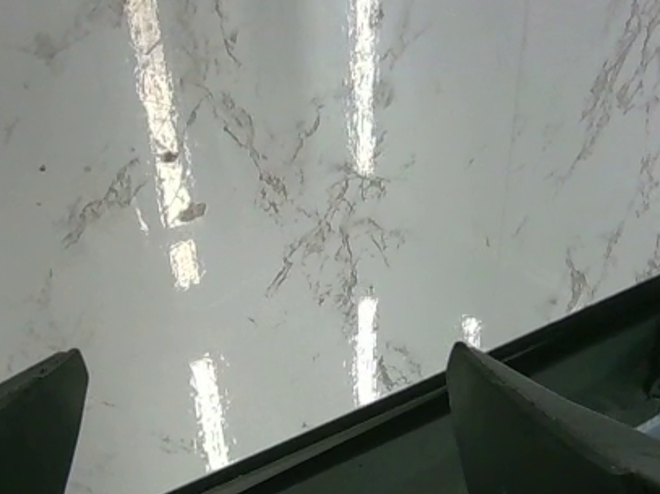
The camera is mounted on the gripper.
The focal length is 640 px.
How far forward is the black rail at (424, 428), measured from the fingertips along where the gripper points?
95 millimetres
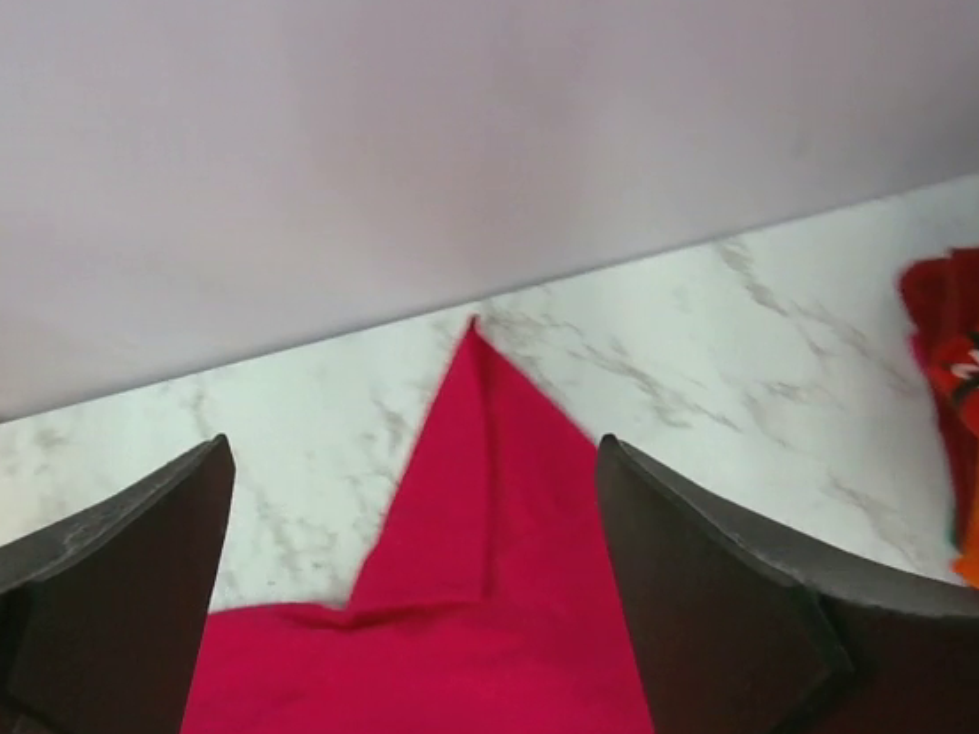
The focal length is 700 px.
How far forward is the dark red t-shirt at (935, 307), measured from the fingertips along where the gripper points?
178 millimetres
